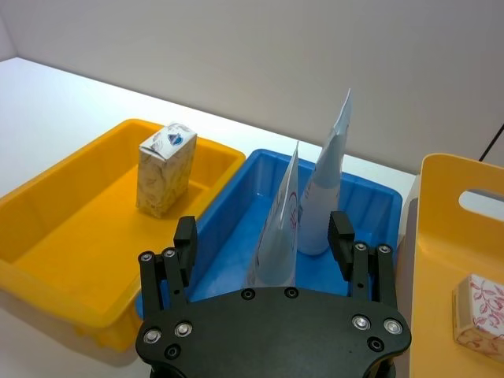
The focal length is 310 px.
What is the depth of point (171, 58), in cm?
55.3
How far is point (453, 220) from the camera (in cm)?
35.3
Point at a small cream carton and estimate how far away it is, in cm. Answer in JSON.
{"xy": [164, 169], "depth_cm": 30.7}
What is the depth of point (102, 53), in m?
0.609
